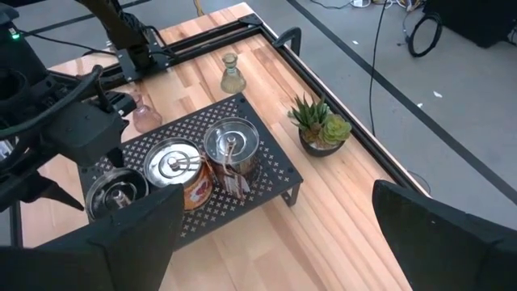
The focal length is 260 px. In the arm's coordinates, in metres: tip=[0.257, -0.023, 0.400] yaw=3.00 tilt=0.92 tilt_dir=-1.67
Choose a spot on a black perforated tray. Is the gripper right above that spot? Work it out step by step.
Black perforated tray: pixel (279, 180)
Where the gripper would land: (273, 283)
Offset right in the image ≈ 0.012 m
Offset up in the image ≈ 0.136 m
Image right, in the arm's axes = (cos(yaw), sin(yaw)) = (cos(3.00), sin(3.00)) = (-0.990, 0.141)
Image up, in the arm's axes = (-sin(yaw), cos(yaw)) = (-0.141, -0.990)
Move = offset right * image right + offset up * image up = 0.012 * (-0.990, 0.141) + 0.136 * (-0.141, -0.990) = (-0.031, -0.133) m
New position = tip + move = (0.257, -0.023) + (-0.031, -0.133) = (0.226, -0.156) m
Length of the move = sqrt((-0.031)^2 + (-0.133)^2) = 0.137 m
Lined up (within 0.02 m)? 0.137 >= 0.02, so no
